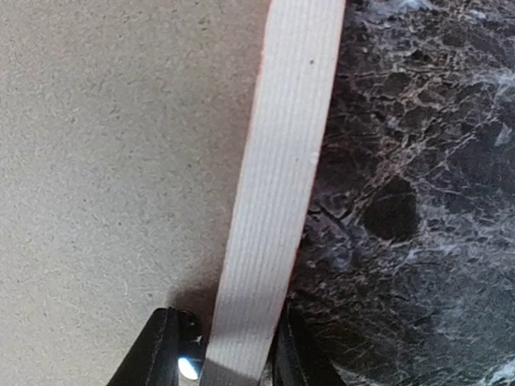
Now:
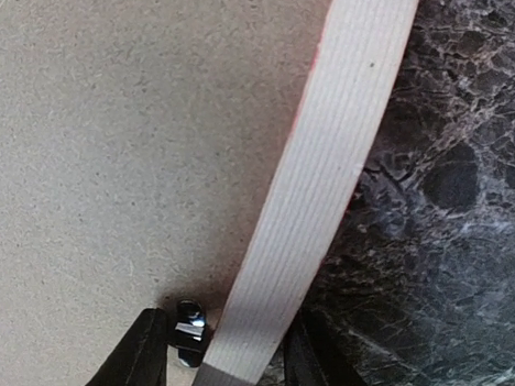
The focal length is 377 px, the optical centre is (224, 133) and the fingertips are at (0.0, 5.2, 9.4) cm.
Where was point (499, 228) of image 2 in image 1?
[445, 251]
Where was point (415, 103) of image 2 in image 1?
[346, 147]
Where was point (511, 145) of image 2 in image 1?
[447, 173]
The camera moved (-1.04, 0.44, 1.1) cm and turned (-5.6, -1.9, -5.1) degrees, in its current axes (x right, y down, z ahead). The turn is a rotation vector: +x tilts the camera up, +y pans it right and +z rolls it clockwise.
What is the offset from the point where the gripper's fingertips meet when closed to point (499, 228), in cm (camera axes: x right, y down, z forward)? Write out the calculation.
Same point in image 1: (445, 251)
Lens distortion: too large to triangulate
Depth by eye ≈ 7.8 cm
Right of the camera ≈ 7.1 cm
Down from the camera ≈ 2.4 cm
Offset = (right, down, depth) - fingertips = (7.1, 2.4, 7.8) - (0.0, 5.2, 9.4) = (7.1, -2.8, -1.6) cm
Would closing now pinch that exact spot? no
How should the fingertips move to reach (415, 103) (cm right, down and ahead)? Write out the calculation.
Same point in image 1: (346, 147)
Lens distortion: too large to triangulate
Depth by eye ≈ 8.0 cm
Right of the camera ≈ 4.4 cm
Down from the camera ≈ -0.7 cm
Offset = (right, down, depth) - fingertips = (4.4, -0.7, 8.0) - (0.0, 5.2, 9.4) = (4.4, -5.9, -1.4) cm
Would closing now pinch that exact spot? no
